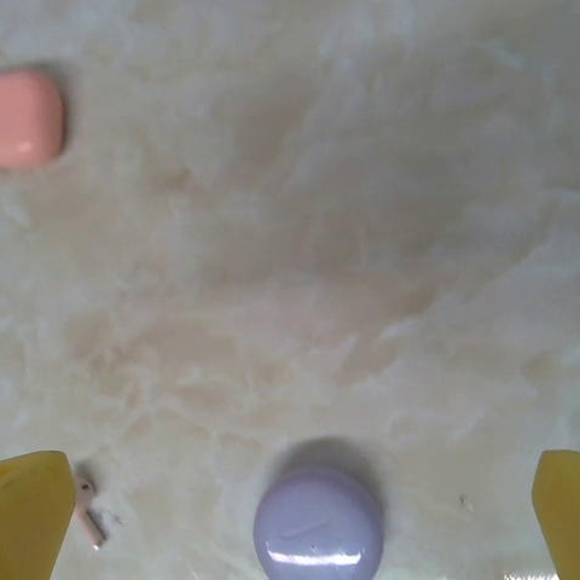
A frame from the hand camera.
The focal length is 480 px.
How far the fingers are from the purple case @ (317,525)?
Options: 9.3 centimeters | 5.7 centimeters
9.3 centimeters
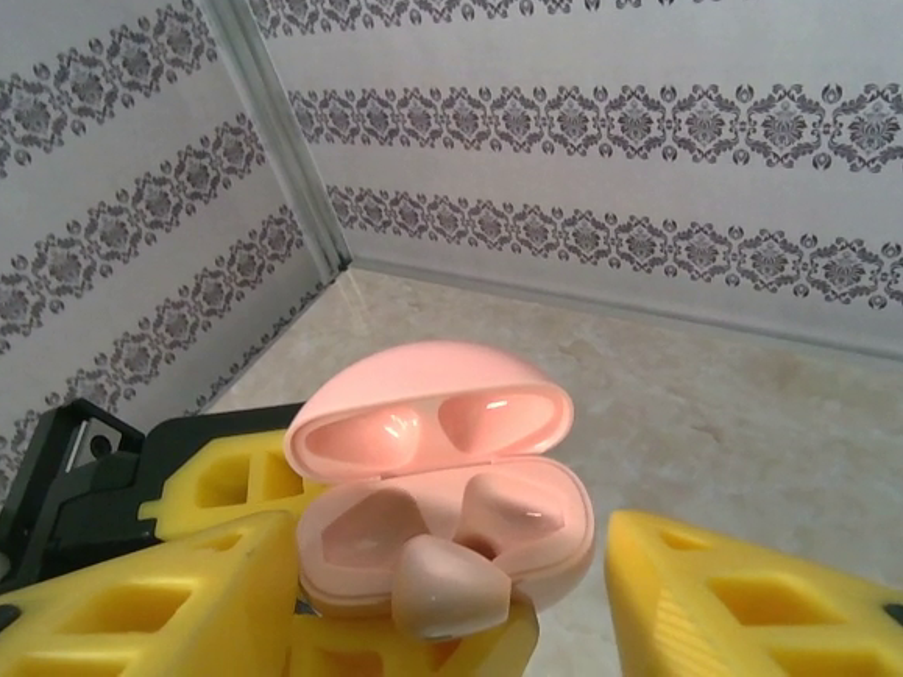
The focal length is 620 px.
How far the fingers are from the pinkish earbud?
0.7 centimeters
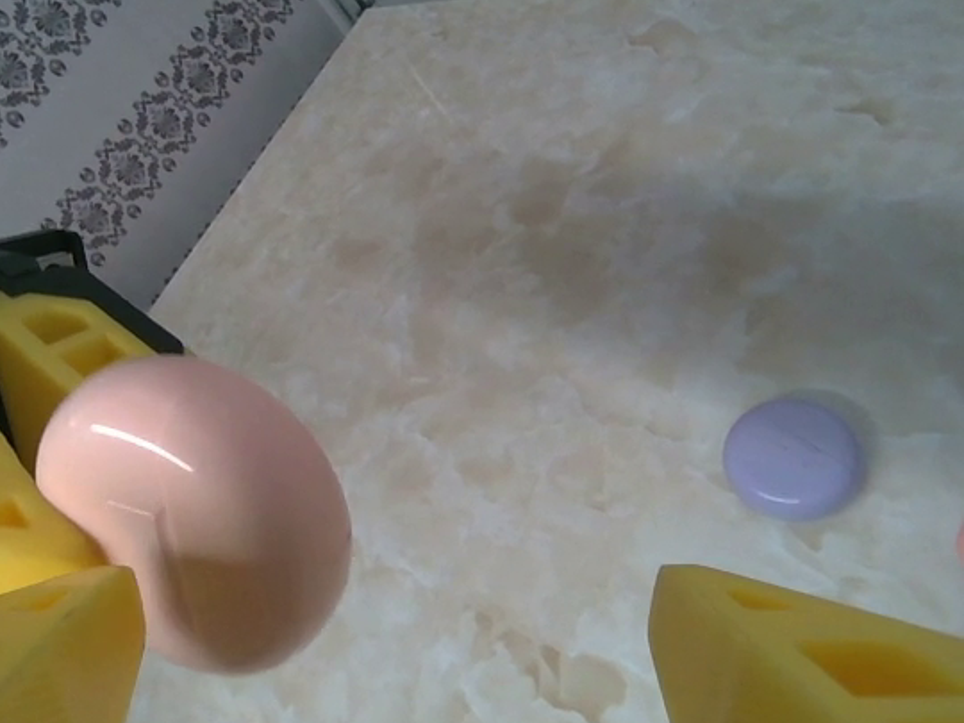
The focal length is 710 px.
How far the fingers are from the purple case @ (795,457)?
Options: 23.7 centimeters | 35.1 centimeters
23.7 centimeters
